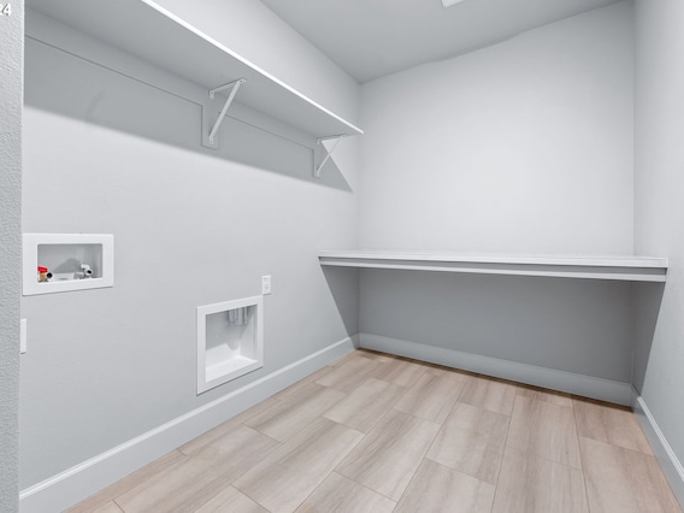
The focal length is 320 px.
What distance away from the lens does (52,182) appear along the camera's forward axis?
1.06 m

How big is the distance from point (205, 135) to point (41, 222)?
0.74m

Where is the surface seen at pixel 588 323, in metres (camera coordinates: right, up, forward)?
(1.48, -0.40, 1.91)

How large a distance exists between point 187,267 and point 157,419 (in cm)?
66

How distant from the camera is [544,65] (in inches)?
78.3

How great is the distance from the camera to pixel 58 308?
1.07 m

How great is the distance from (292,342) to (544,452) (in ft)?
4.66

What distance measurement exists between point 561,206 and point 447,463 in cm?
162

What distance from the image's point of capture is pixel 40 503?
1.03 meters

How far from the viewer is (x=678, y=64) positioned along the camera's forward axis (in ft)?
3.91

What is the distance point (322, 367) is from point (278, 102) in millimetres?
1748

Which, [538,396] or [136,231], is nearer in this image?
[136,231]

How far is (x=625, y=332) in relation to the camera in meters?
1.81

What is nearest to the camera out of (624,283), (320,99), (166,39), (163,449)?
(166,39)

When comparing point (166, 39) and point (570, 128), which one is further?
point (570, 128)

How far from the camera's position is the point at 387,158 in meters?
2.60

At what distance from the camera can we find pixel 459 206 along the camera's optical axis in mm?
2286

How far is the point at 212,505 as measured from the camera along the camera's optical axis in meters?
1.10

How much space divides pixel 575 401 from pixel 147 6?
2.67 metres

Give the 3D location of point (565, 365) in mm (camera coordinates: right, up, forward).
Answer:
(1387, -677, 1962)

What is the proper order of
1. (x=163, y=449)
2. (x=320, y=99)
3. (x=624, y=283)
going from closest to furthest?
(x=163, y=449), (x=624, y=283), (x=320, y=99)

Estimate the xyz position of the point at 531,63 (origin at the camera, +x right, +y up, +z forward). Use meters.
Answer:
(1.22, 1.24, 2.03)
